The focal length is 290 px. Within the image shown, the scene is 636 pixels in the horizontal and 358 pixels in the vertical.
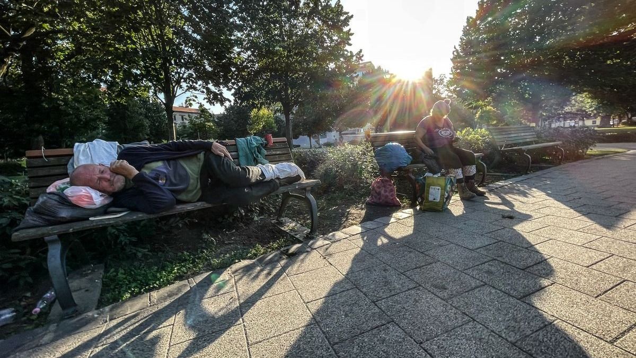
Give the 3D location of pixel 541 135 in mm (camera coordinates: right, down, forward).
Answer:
(7344, -1429, 9461)

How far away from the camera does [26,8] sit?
675cm

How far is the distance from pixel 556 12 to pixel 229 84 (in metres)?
14.3

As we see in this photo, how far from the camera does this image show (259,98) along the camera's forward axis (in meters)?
12.6

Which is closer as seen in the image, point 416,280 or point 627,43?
point 416,280

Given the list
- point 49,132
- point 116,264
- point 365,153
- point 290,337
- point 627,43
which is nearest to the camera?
point 290,337

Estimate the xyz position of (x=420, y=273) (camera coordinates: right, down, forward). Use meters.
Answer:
(0.87, 0.81, 2.45)

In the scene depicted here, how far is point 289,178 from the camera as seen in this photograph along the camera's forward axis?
3.69 m

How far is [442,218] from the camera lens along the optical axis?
3982mm

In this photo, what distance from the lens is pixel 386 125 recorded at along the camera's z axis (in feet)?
110

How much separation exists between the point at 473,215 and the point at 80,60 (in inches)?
411

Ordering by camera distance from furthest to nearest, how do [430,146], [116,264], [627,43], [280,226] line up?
1. [627,43]
2. [430,146]
3. [280,226]
4. [116,264]

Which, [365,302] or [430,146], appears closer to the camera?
[365,302]

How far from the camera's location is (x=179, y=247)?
336 centimetres

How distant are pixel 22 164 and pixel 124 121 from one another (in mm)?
6701

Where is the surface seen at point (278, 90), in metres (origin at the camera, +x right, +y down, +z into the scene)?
(-1.74, -3.87, 12.67)

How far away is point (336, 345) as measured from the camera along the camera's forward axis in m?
1.68

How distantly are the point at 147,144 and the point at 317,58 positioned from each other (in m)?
10.1

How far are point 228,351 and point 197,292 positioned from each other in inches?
33.9

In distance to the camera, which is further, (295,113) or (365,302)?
(295,113)

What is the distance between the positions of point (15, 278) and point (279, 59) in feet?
35.2

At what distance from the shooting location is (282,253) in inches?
123

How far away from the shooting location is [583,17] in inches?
465
